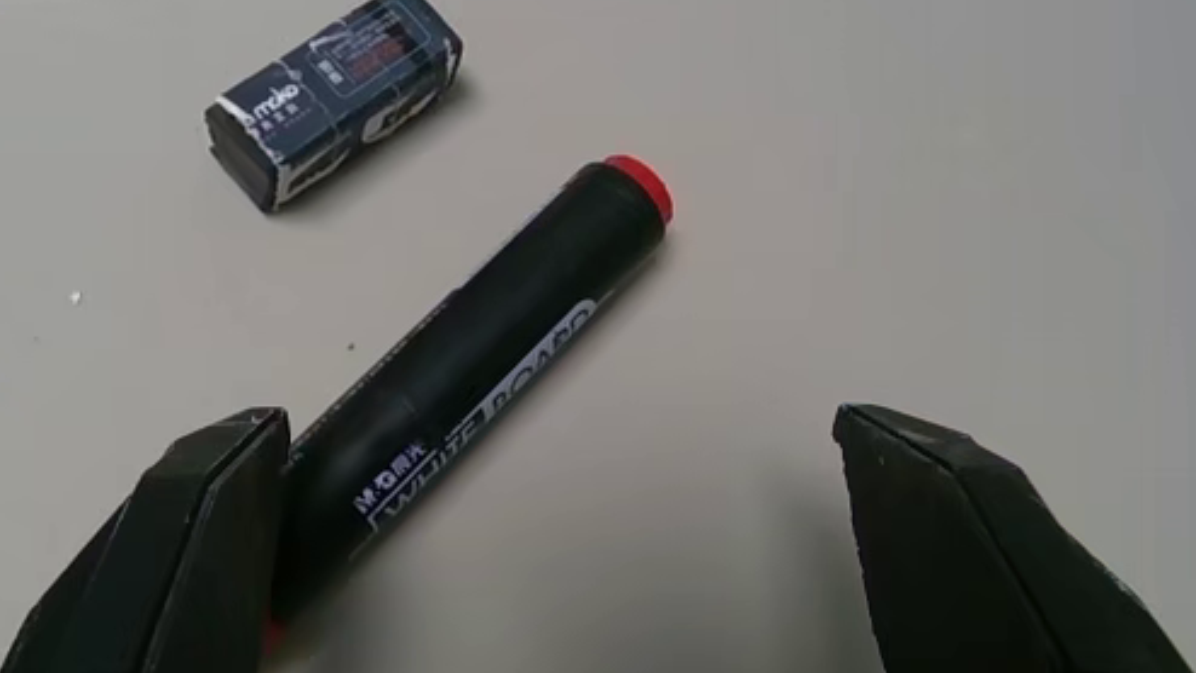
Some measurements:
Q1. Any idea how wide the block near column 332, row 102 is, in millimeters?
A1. 19 mm

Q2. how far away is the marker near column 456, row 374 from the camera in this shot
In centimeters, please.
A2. 14.3 cm

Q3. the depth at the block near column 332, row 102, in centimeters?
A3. 15.4 cm

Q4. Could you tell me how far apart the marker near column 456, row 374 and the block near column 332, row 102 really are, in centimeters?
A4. 4.9 cm

